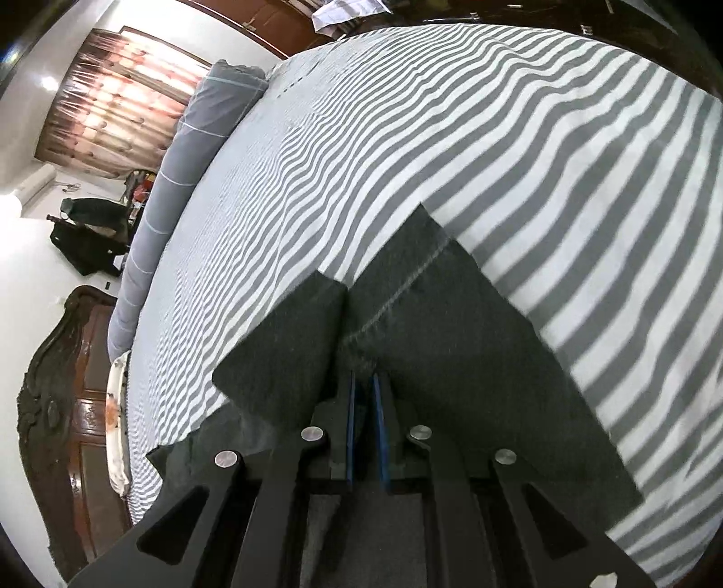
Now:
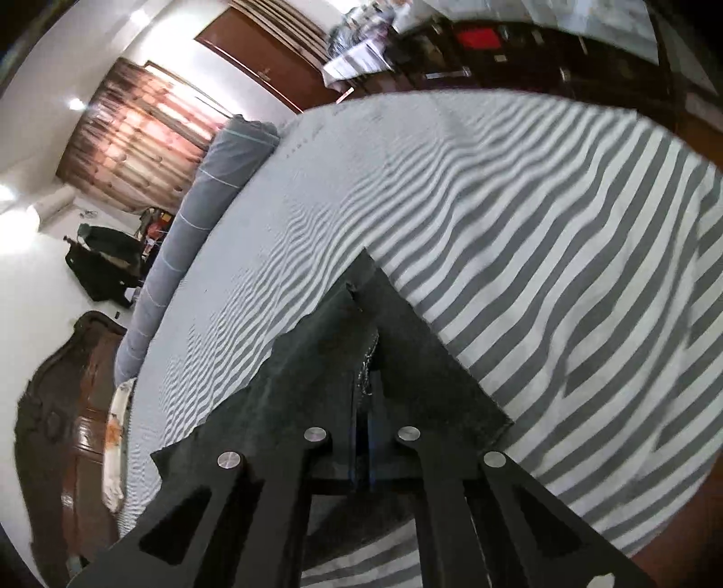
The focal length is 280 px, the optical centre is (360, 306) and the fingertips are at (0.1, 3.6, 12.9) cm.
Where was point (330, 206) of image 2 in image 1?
[344, 143]
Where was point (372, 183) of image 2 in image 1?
[409, 113]
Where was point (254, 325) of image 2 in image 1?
[247, 307]
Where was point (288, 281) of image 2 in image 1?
[292, 247]
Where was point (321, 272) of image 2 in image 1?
[343, 236]
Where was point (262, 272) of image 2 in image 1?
[254, 233]
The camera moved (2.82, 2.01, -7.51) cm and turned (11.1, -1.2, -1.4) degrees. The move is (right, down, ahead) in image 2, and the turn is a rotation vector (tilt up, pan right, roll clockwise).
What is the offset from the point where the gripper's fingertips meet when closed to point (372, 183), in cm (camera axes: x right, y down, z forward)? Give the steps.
Match in image 1: (409, 113)
Lens distortion: too large to triangulate
Depth ≈ 25.8 cm
Right of the camera ≈ 1.1 cm
Down from the camera ≈ -12.2 cm
From the fingertips = (right, down, depth) − fingertips = (1.1, -12.2, 25.8) − (0.1, 3.6, 12.9) = (1.0, -15.8, 12.9) cm
Between the fingers? no
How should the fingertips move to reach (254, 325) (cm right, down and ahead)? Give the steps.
Match in image 1: (247, 307)
Lens distortion: small
Corrected for the turn = (247, 307) rotated by (-11.1, 1.2, 1.4) degrees = (251, 359)
Disparity in y = 359 − 325 = 34 px
Pixels from centre = 359 − 306 = 53 px
Depth = (focal length × move down − pixels from centre × move ahead) / disparity = (280 × 2.01 − 53 × (-7.51)) / 34 = (562.8 − (-398.03)) / 34 = 960.83 / 34 = 28.3 cm
Right of the camera ≈ -11.4 cm
Down from the camera ≈ 2.0 cm
From the fingertips = (right, down, depth) − fingertips = (-11.4, 2.0, 28.3) − (0.1, 3.6, 12.9) = (-11.5, -1.6, 15.4) cm
Between the fingers? no
